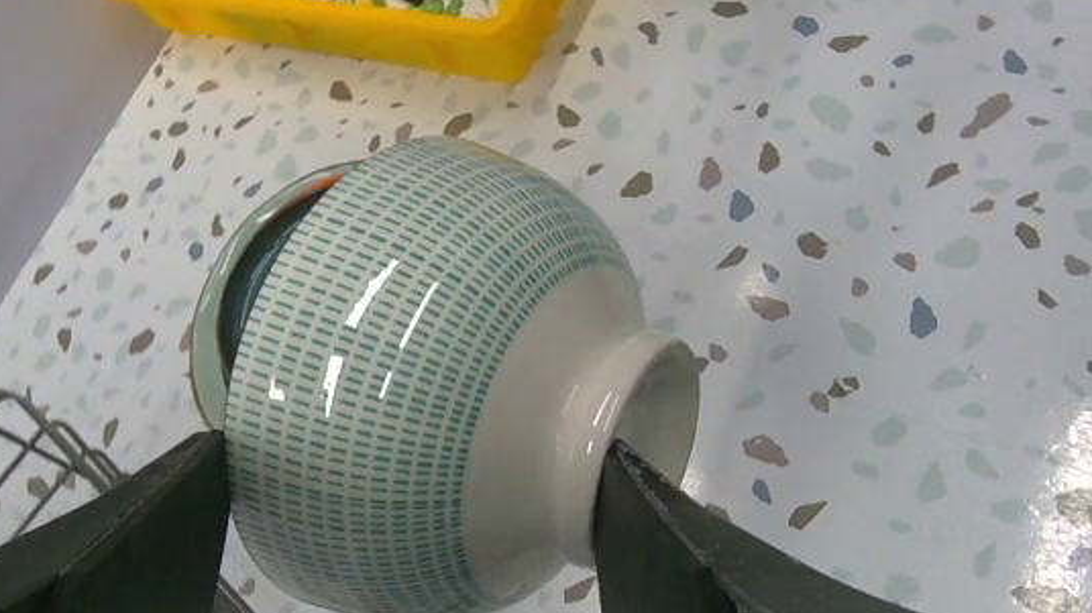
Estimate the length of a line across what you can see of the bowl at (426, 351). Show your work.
Real size: about 8.8 cm
Edge pixels: (368, 159), (519, 598)
Size in pixels = sqrt((519 - 368)^2 + (598 - 159)^2) = 464 px
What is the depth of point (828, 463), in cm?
35.1
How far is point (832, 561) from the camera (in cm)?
33.5
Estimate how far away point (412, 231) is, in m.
0.140
